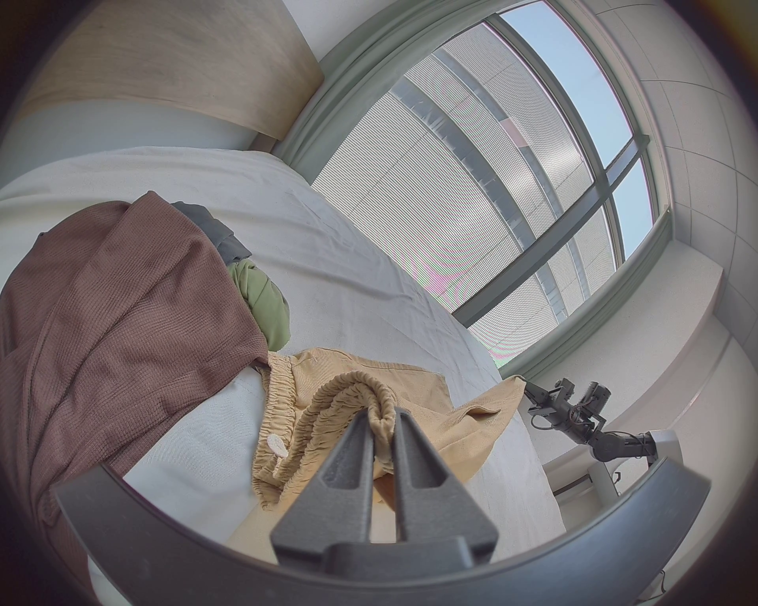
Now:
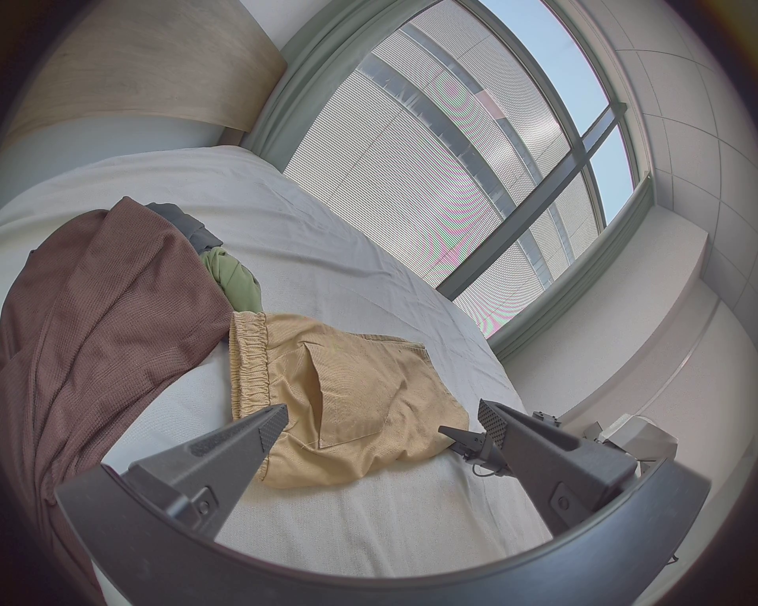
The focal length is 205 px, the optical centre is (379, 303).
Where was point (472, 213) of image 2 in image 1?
[489, 239]
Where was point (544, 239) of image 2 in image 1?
[560, 269]
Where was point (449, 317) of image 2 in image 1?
[465, 345]
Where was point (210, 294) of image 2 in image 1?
[236, 312]
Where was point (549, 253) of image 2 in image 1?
[564, 283]
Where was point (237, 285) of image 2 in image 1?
[266, 305]
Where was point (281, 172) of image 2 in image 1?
[309, 184]
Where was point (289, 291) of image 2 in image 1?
[314, 311]
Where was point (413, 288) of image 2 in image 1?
[432, 313]
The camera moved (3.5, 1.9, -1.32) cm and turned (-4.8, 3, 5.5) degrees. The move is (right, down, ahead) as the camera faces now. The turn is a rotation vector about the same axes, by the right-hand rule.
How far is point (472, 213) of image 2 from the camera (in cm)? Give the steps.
In image 1: (489, 239)
Lens distortion: too large to triangulate
Depth: about 124.2 cm
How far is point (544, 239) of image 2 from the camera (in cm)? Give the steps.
In image 1: (560, 269)
Lens distortion: too large to triangulate
Depth: about 130.1 cm
